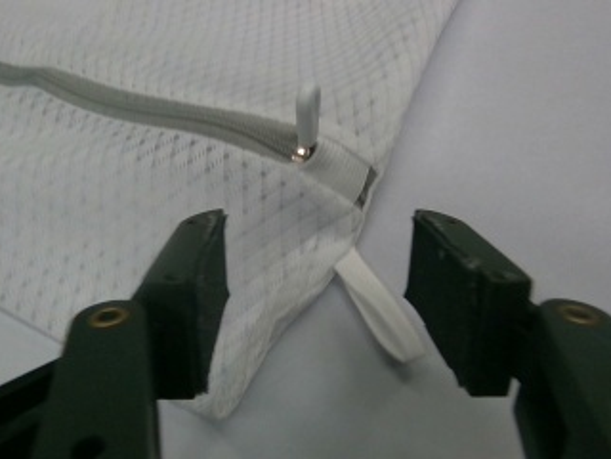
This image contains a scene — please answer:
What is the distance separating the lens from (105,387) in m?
0.06

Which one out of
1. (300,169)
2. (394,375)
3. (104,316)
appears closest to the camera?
(104,316)

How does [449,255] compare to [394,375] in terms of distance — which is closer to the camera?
[449,255]

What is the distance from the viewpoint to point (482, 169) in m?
0.15

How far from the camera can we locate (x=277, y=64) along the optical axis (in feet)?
0.60

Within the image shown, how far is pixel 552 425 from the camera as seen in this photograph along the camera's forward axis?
0.06 meters

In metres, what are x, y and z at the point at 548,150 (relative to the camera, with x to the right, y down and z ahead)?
(0.089, -0.029, 0.154)

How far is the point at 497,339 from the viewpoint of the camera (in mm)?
73

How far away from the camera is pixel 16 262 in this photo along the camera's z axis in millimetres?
141

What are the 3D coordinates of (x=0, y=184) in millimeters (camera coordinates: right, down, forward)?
(-121, -18, 161)

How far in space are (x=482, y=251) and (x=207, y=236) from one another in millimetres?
55

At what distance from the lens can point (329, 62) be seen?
0.590ft

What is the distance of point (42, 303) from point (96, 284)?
17 millimetres

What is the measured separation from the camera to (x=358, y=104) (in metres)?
0.16

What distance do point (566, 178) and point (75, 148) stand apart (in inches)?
7.40

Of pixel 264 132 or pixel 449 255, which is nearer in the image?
pixel 449 255

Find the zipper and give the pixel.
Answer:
(83, 90)

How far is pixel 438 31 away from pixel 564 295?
0.415 feet
